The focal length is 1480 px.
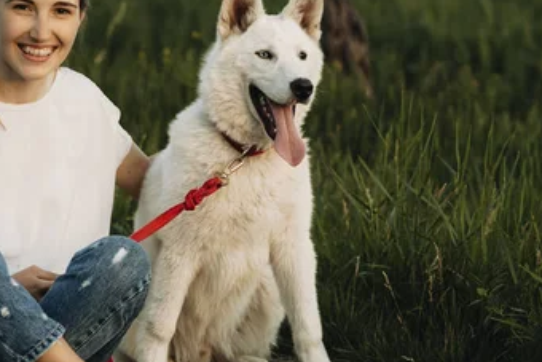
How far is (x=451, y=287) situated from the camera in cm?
545

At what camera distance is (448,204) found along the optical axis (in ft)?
21.1

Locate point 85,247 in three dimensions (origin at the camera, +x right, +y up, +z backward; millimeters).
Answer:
(-552, -199, -4394)

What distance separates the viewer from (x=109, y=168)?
488 centimetres

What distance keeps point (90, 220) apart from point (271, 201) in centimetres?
70

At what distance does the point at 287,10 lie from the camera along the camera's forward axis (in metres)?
5.34

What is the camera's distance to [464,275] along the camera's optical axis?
5.48 metres

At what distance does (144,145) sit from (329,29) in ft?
12.5

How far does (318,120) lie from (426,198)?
12.3 ft

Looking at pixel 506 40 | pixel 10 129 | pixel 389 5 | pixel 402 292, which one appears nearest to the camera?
pixel 10 129

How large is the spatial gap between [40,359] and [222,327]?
4.15 ft

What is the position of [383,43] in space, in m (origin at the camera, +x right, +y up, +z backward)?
(1.05, 1.28, -13.80)

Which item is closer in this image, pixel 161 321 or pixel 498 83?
pixel 161 321

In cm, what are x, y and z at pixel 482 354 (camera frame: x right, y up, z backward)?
(72, -59, -505)

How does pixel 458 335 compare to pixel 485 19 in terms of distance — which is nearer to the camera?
pixel 458 335

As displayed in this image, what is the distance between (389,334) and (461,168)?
1.29 m

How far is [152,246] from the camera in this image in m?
5.23

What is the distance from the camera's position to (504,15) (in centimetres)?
1558

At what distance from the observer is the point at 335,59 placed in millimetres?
11551

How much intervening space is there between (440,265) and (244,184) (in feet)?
2.66

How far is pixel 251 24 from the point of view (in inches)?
209

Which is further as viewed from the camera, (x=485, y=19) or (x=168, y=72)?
(x=485, y=19)

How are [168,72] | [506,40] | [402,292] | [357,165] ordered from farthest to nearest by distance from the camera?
[506,40], [168,72], [357,165], [402,292]
